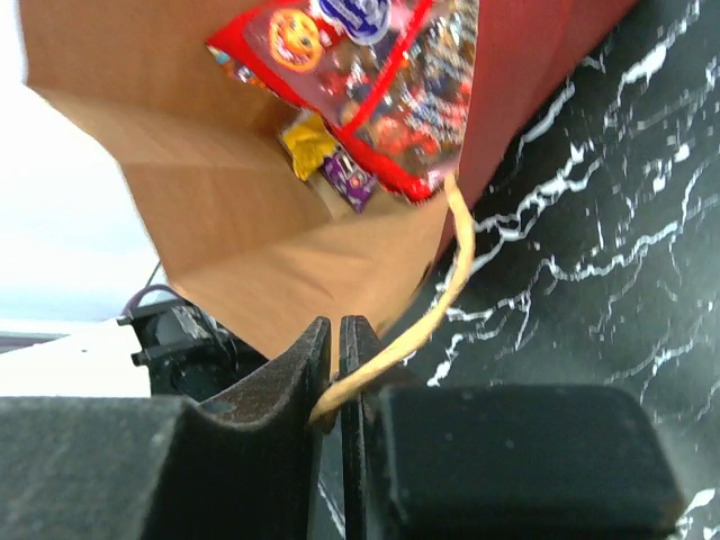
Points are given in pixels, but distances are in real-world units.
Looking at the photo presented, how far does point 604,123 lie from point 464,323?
0.172 meters

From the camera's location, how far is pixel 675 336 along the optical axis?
0.256 meters

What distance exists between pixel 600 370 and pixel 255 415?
0.272 meters

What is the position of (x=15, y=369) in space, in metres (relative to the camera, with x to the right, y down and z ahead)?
(-0.243, 0.067, 0.307)

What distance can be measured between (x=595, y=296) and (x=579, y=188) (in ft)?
0.250

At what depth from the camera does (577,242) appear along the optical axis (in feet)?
0.982

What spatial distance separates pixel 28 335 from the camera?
61.4cm

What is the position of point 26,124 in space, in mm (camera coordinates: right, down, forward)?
(-366, -164, 479)

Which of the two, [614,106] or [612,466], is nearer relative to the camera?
[612,466]

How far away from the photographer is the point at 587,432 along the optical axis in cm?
3.2

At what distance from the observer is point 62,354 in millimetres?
326

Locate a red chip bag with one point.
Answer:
(377,90)

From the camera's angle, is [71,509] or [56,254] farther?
[56,254]

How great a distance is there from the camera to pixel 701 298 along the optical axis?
251mm

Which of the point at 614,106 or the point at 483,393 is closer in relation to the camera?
the point at 483,393

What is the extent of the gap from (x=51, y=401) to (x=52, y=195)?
0.628m

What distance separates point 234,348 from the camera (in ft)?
1.307

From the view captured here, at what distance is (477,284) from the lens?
34.1 cm
